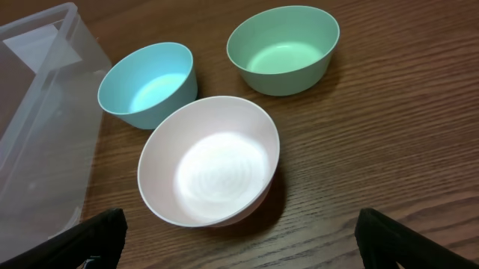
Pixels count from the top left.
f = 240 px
The Euclidean distance from the gripper fingertips to the white bowl @ [209, 161] is 14.7 centimetres.
